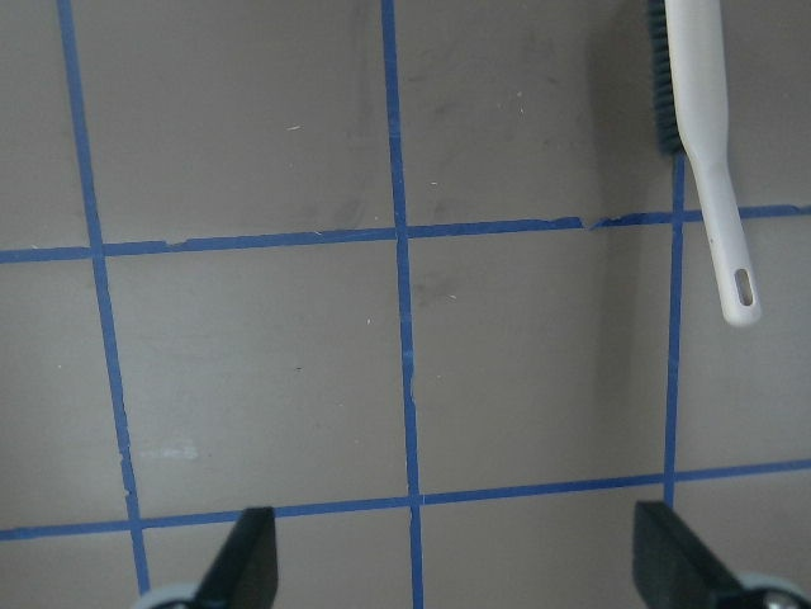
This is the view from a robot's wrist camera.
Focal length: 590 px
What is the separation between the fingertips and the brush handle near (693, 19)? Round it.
It's 0.42 m.
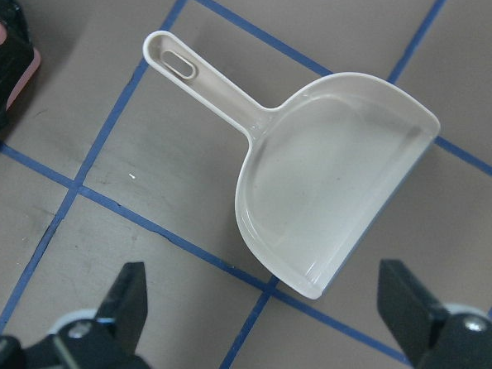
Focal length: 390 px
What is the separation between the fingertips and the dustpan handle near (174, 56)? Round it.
It's 0.29 m.
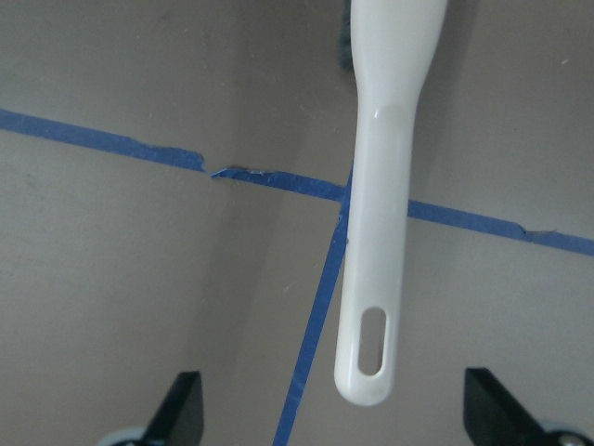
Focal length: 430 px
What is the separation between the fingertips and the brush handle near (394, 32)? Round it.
It's 0.13 m.
